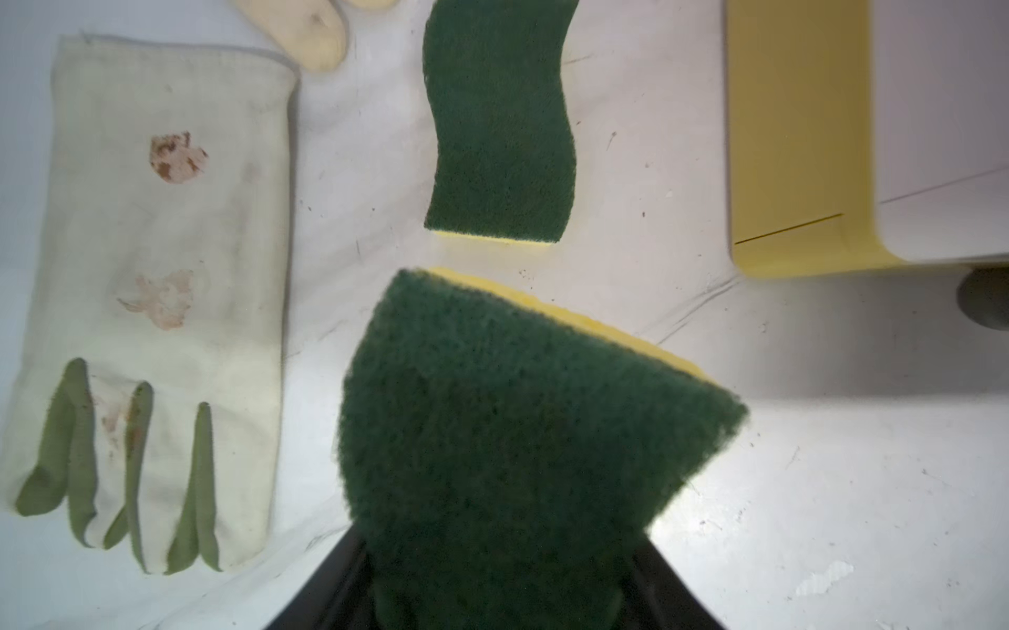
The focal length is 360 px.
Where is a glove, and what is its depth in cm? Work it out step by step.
Location: (153, 274)
Endpoints: (130, 555), (175, 44)
Span in pixels = sqrt((175 - 130)^2 + (555 - 44)^2) = 513 px
True span: about 26.3 cm
Depth = focal length * true span / span in pixels = 360 * 26.3 / 513 = 18.5 cm
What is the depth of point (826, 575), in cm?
19.2
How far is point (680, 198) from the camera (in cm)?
19.2
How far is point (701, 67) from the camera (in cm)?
19.0
